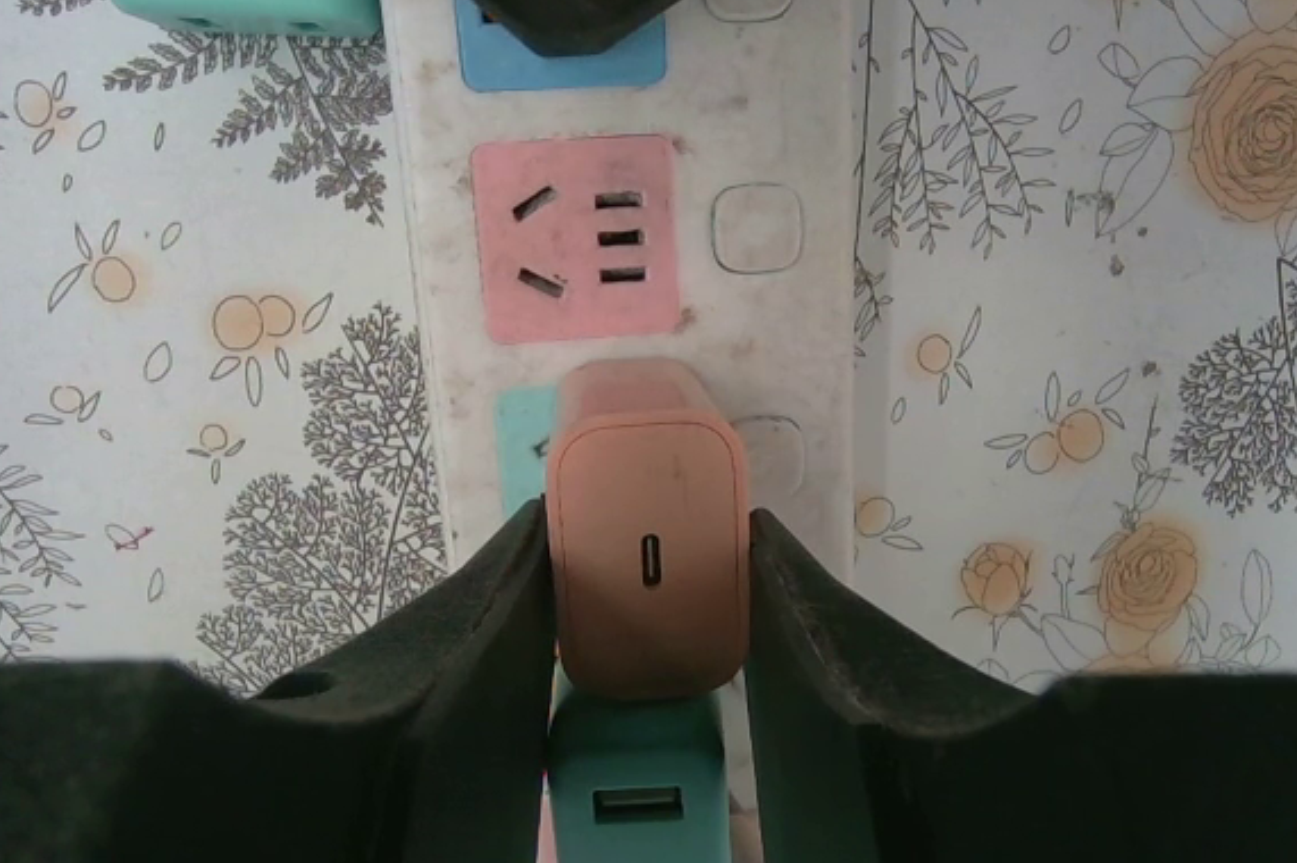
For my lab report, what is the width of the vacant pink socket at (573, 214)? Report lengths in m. About 0.033 m
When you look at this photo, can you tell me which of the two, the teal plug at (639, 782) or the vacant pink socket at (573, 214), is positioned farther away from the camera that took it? The vacant pink socket
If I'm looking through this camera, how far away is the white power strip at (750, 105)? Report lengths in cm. About 15.1 cm
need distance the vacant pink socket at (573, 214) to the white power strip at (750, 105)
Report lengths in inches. About 1.4 in
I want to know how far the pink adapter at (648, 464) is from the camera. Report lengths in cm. About 12.2 cm
